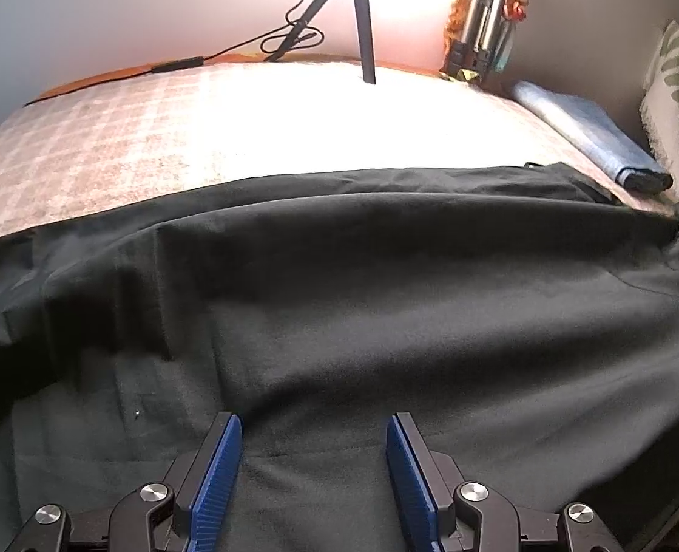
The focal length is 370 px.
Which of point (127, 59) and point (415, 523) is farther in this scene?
point (127, 59)

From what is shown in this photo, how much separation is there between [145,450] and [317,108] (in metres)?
0.289

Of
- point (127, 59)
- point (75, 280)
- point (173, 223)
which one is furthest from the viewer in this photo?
point (127, 59)

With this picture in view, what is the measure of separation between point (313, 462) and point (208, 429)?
0.034m

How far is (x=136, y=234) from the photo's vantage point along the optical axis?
0.412 ft

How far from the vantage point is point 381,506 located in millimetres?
94

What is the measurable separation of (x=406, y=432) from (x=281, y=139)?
0.704 ft

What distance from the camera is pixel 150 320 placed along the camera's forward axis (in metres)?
0.118

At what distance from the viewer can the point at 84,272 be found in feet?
0.367

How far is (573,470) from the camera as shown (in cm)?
10.2

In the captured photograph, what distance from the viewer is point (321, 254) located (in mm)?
140

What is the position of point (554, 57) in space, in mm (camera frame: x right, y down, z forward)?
(412, -432, 538)

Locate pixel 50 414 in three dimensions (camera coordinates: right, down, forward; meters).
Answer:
(-0.100, 0.045, 0.094)

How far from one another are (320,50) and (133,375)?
0.511m

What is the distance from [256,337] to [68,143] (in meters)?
0.259

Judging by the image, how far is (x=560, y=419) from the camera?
0.387 feet

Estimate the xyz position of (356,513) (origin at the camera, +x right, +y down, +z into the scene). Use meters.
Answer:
(0.006, 0.067, 0.091)

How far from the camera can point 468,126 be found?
0.345 metres

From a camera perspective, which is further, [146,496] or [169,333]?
[169,333]

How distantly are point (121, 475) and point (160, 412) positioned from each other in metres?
0.025

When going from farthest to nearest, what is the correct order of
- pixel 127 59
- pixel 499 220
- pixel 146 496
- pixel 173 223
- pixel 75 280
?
pixel 127 59
pixel 499 220
pixel 173 223
pixel 75 280
pixel 146 496

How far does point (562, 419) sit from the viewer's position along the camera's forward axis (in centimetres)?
11.8

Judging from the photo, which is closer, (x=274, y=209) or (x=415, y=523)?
(x=415, y=523)
